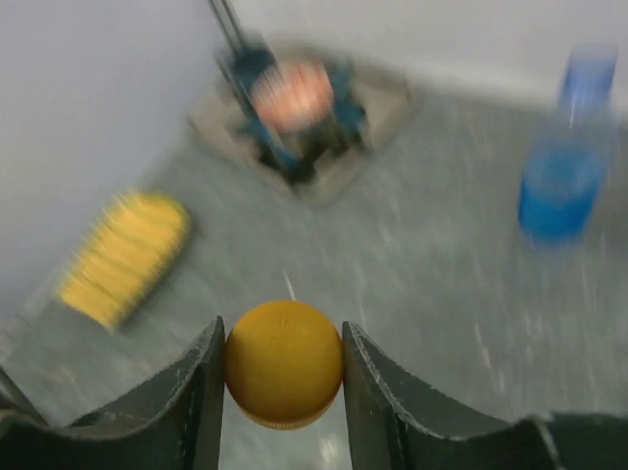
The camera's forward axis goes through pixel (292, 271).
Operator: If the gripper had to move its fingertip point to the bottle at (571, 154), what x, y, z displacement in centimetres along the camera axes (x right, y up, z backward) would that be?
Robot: 22.8, 11.5, -20.5
